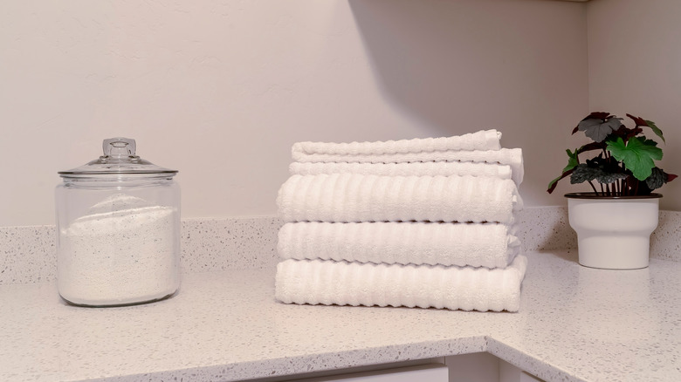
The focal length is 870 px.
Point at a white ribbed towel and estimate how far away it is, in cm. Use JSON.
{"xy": [401, 284], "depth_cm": 117.5}
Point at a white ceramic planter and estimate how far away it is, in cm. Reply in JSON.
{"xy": [613, 228], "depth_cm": 142.5}
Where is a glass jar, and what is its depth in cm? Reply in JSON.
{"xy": [118, 230], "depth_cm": 121.4}
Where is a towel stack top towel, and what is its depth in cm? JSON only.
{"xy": [411, 156], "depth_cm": 124.3}
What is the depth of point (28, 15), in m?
1.406
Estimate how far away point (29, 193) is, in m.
1.411
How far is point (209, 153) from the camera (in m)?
1.507
